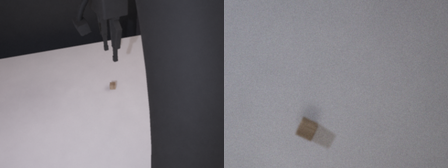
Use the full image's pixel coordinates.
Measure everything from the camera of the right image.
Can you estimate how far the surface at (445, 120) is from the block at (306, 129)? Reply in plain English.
The distance separating the block at (306, 129) and the surface at (445, 120) is roughly 6.7 inches.
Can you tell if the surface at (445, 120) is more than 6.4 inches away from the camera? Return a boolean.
true
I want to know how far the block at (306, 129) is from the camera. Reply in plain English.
From the viewpoint of this photo, the block at (306, 129) is 8.1 inches away.
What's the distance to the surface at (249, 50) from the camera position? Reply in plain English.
The image puts the surface at (249, 50) at a depth of 8.4 inches.
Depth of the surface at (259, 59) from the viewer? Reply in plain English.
The surface at (259, 59) lies at roughly 8.5 inches from the camera.
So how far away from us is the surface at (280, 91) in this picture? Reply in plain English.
From the lens, the surface at (280, 91) is about 8.7 inches away.
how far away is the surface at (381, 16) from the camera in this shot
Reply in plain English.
The camera is separated from the surface at (381, 16) by 9.2 inches.
